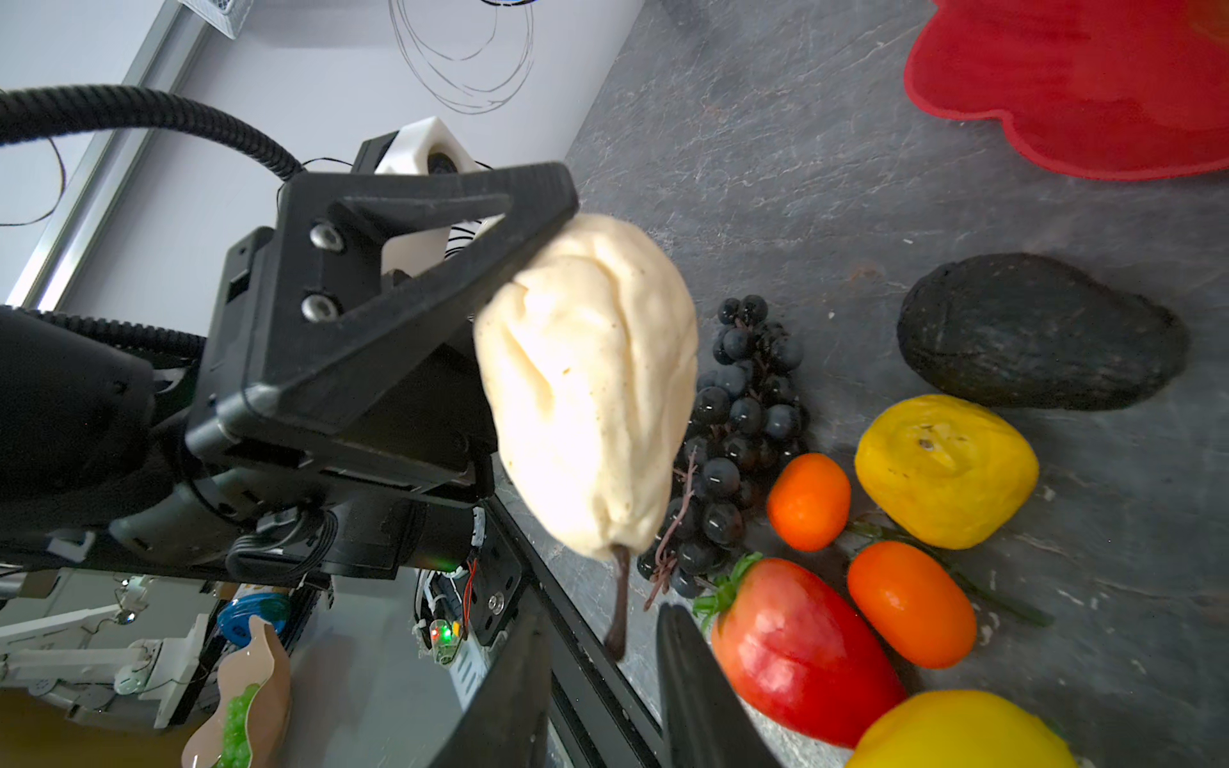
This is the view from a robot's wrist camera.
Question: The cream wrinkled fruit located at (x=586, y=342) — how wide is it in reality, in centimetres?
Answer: From the image, the width of the cream wrinkled fruit located at (x=586, y=342) is estimated at 5.1 centimetres.

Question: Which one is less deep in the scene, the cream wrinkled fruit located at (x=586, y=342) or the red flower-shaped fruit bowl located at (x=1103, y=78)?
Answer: The cream wrinkled fruit located at (x=586, y=342) and the red flower-shaped fruit bowl located at (x=1103, y=78) differ in depth, and the closer of them is the cream wrinkled fruit.

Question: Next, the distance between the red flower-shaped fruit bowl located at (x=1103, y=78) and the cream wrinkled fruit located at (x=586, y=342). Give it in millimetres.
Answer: The segment joining the red flower-shaped fruit bowl located at (x=1103, y=78) and the cream wrinkled fruit located at (x=586, y=342) has a length of 297 millimetres.

